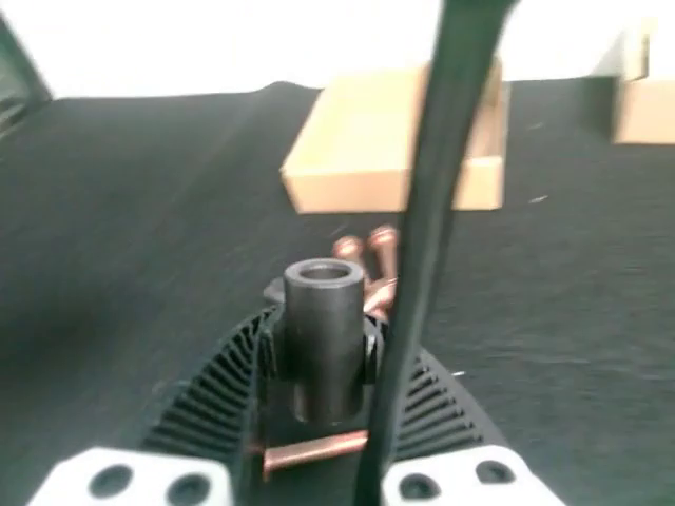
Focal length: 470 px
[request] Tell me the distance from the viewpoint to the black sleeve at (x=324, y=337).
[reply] It's 10.8 cm away.
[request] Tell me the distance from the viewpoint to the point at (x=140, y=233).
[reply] It's 42.1 cm away.
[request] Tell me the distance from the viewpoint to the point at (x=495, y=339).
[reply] It's 26.3 cm away.
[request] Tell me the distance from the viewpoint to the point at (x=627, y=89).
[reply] It's 32.8 cm away.
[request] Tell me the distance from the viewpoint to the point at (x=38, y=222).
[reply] It's 47.6 cm away.
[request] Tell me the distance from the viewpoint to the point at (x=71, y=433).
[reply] It's 28.7 cm away.
